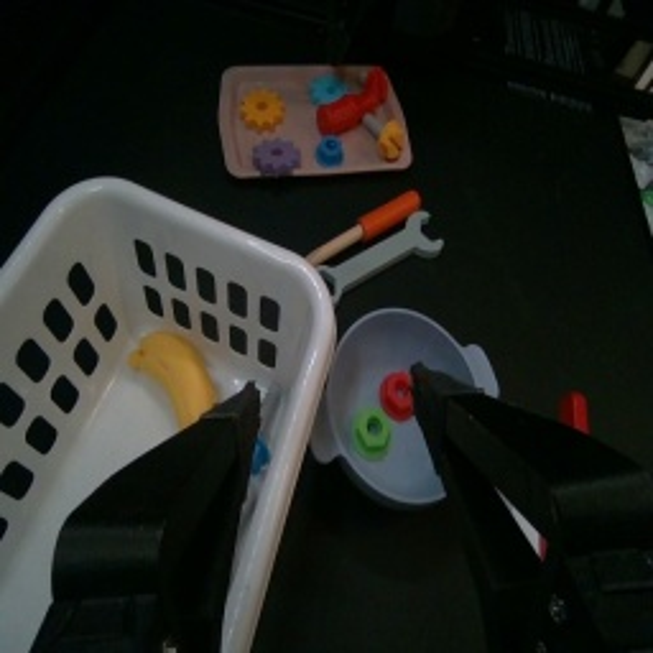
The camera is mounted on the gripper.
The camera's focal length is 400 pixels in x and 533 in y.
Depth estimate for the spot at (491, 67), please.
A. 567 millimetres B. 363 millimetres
A
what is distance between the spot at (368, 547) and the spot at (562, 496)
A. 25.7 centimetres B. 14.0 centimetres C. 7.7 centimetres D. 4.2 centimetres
A
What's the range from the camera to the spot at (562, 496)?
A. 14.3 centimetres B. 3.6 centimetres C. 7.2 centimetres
C
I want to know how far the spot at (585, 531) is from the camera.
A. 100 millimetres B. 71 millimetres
B
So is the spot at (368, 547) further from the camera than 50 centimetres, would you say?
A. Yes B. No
B
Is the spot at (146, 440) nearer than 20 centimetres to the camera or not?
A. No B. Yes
A
